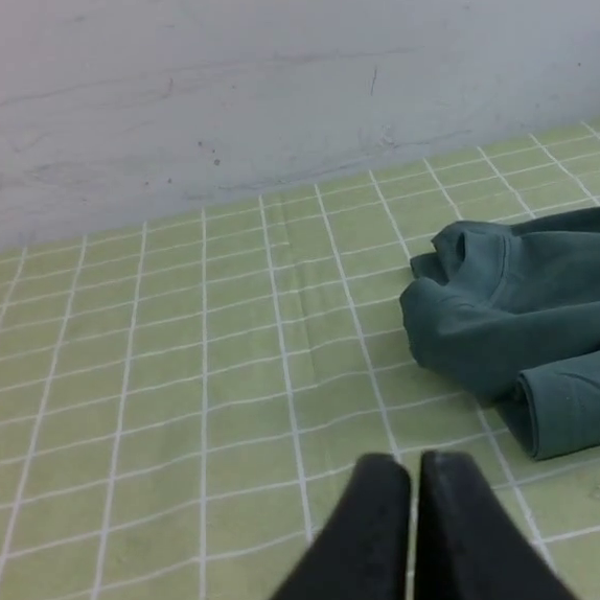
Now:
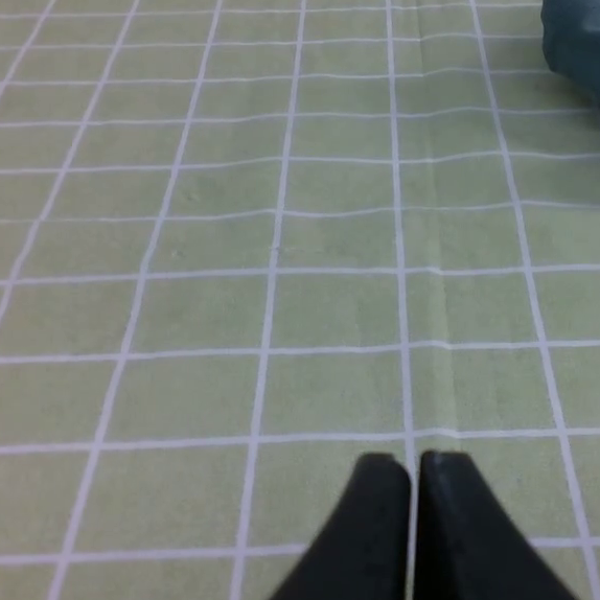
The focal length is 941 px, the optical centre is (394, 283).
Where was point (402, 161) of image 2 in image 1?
[308, 478]
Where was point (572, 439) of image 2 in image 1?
out of view
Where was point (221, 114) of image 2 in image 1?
[140, 466]
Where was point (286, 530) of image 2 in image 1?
out of view
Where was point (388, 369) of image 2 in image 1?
out of view
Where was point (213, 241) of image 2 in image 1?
out of view
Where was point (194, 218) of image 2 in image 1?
[127, 582]
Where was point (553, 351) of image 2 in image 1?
out of view
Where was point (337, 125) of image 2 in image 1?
[245, 455]
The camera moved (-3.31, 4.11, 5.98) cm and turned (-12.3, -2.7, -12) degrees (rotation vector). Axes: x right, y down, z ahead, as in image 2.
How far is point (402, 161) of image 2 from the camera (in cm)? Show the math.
Same point in image 1: (308, 478)
Lens distortion: small
Corrected for the turn = (308, 478) rotated by (12.3, 2.7, 12) degrees = (337, 257)
Parallax in y = 257 - 161 = 96 px
Pixels from centre = 257 - 283 = -26 px
Depth = (focal length · move down - pixels from centre · move ahead) / parallax = (941 · 4.11 - (-26) · 5.98) / 96 = (3867.51 - (-155.48)) / 96 = 4022.99 / 96 = 41.9 cm
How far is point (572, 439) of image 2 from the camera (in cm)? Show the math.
Same point in image 1: out of view, so can't triangulate
Estimated depth ≈ 29.0 cm
